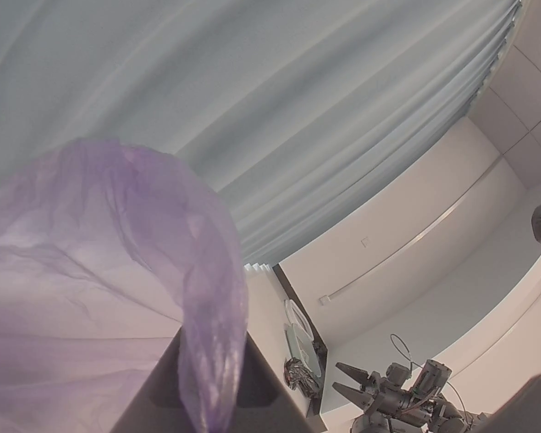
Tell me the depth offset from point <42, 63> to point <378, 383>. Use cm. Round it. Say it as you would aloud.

twenty-six centimetres

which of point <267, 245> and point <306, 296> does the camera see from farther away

point <306, 296>

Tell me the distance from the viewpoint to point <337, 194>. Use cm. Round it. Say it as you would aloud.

one hundred forty centimetres

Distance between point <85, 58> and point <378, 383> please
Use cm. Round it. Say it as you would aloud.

sixty-seven centimetres

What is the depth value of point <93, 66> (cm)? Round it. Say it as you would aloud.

seventeen centimetres

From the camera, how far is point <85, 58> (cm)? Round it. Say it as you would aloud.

sixteen centimetres

